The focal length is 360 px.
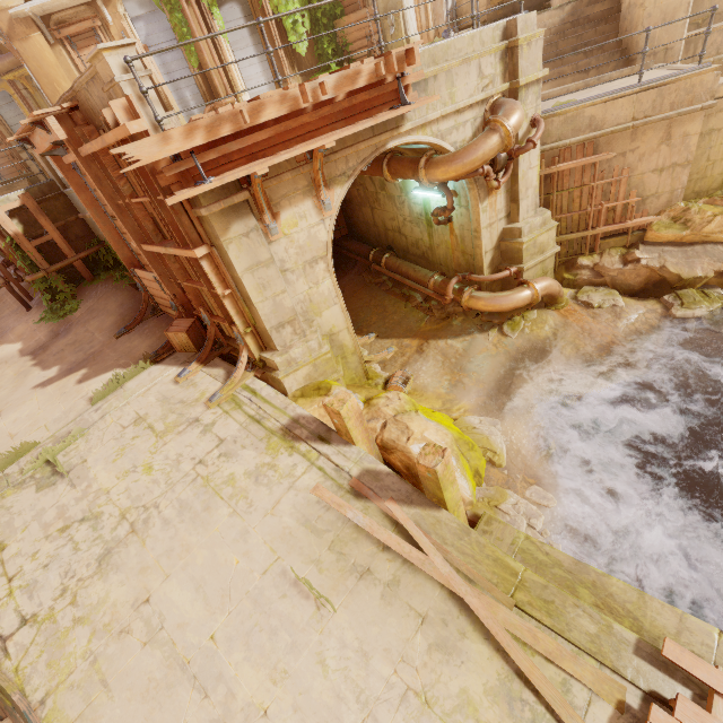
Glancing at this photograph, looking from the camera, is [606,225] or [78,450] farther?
[606,225]

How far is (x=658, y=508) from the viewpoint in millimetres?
6473

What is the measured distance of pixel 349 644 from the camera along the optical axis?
14.4 feet

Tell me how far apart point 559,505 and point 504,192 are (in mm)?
7123

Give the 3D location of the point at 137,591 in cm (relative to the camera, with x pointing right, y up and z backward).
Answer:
(-319, -327, -515)

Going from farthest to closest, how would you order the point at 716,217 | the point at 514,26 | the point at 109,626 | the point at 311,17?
the point at 311,17
the point at 716,217
the point at 514,26
the point at 109,626

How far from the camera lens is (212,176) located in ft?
18.0

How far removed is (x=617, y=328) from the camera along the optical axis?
9297 millimetres

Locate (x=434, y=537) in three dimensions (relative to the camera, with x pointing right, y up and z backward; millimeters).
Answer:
(1030, -2483, -5109)

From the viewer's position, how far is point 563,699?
12.5ft

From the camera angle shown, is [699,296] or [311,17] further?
[311,17]

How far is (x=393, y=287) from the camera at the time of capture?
13258 mm

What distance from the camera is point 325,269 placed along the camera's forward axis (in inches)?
296

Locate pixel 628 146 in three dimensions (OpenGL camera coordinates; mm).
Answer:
(6467, 5209, -8750)

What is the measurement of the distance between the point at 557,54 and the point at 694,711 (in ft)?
46.1

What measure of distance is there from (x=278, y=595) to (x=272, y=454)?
2.19 metres

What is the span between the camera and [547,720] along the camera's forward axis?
12.4 ft

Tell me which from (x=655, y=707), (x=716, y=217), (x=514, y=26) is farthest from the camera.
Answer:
(x=716, y=217)

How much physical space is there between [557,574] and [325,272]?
21.3 ft

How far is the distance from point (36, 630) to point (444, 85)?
1105 centimetres

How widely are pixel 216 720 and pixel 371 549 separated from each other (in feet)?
8.14

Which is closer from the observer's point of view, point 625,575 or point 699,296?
point 625,575

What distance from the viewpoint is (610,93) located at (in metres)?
8.16
